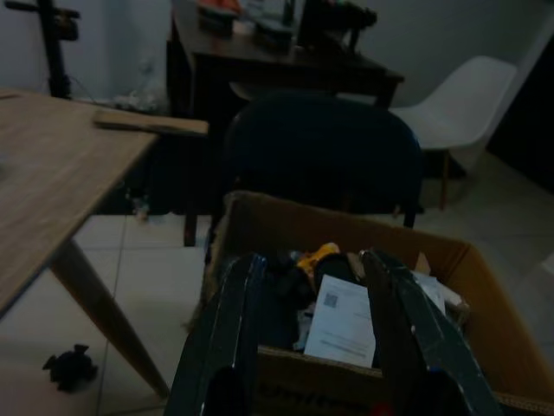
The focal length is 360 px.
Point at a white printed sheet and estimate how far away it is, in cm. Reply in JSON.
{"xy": [344, 322], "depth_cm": 50.4}
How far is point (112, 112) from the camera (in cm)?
46.4
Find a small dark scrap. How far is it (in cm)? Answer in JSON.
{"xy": [69, 367], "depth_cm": 82.9}
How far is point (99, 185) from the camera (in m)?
0.355
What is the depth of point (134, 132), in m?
0.447
